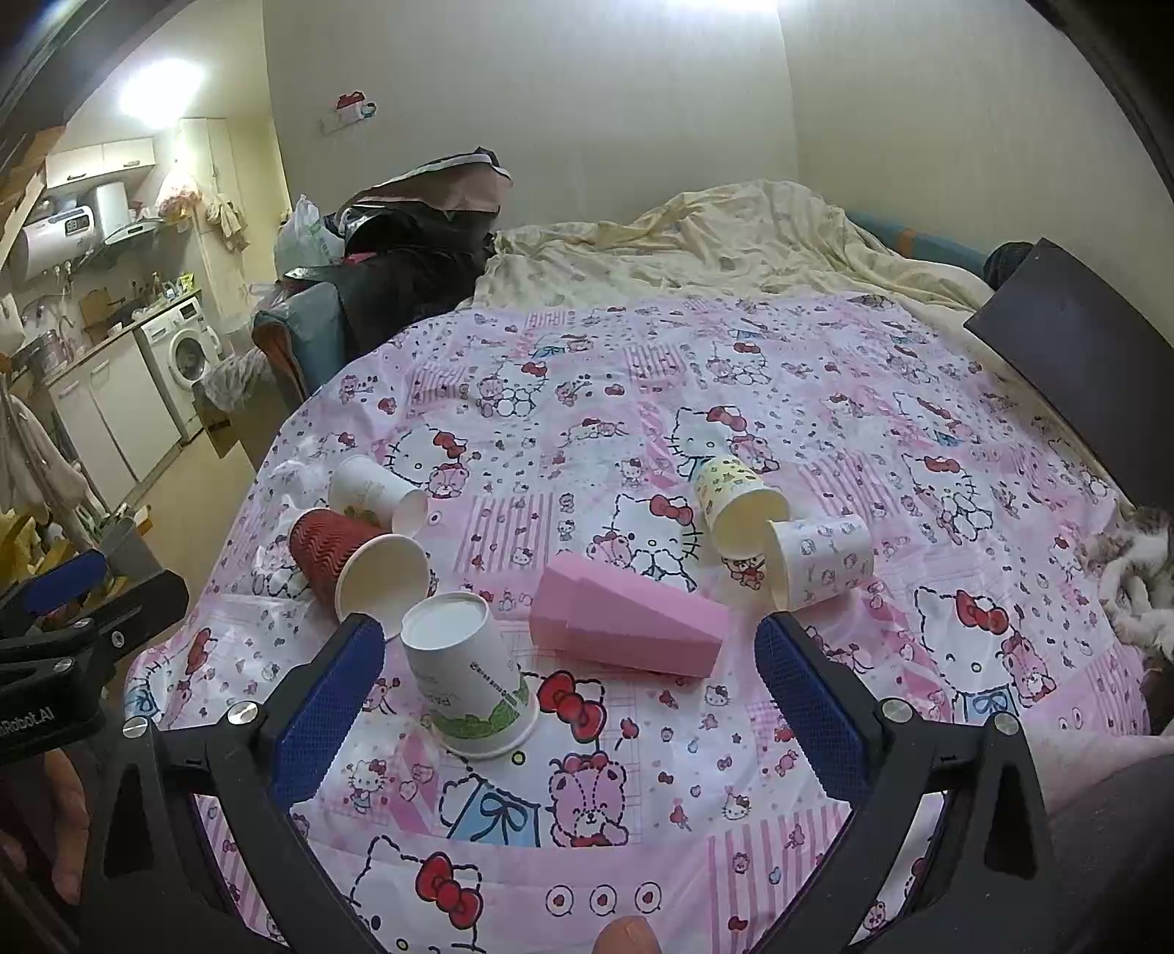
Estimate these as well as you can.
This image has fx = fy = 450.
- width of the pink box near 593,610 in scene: 0.06 m.
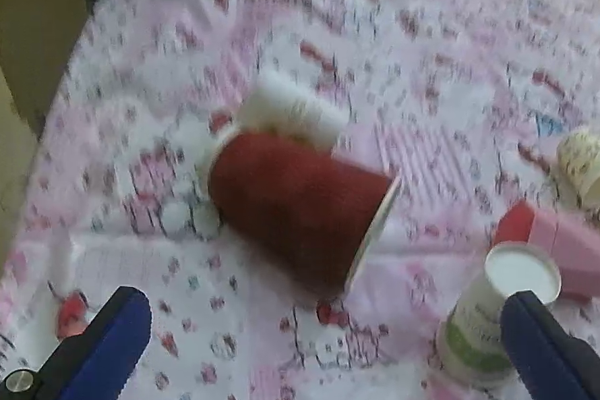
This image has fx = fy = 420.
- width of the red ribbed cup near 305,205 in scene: 0.08 m.
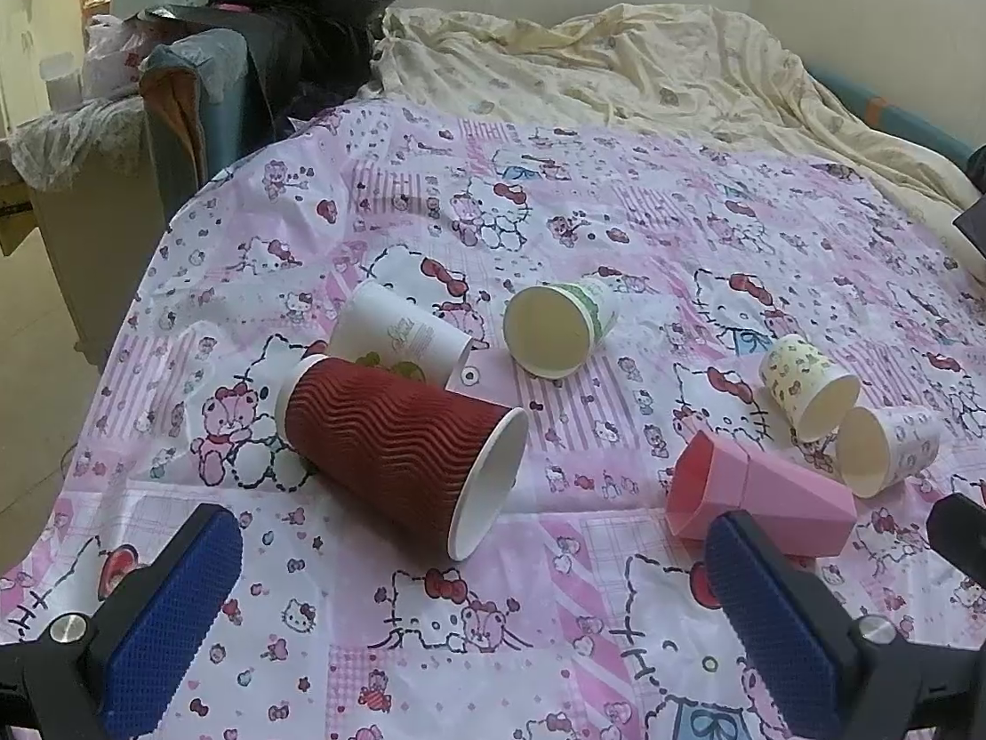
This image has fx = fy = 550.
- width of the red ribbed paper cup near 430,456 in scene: 0.07 m.
